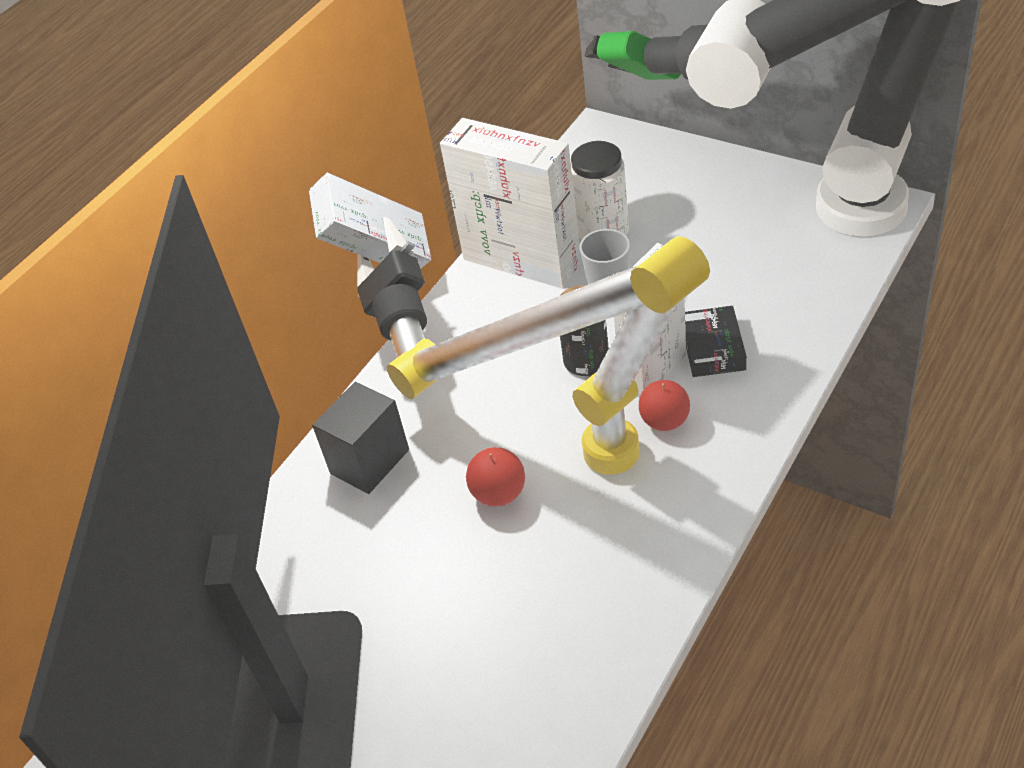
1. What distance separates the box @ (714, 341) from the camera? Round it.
Roughly 5 feet.
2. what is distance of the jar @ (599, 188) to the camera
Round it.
Roughly 6 feet.
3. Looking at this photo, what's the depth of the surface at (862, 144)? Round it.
Roughly 5 feet.
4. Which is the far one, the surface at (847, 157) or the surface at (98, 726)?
The surface at (847, 157).
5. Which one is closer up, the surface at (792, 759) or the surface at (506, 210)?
The surface at (506, 210).
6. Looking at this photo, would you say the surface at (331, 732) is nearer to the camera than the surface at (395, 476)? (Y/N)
Y.
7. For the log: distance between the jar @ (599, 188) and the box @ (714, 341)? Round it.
Roughly 1 foot.
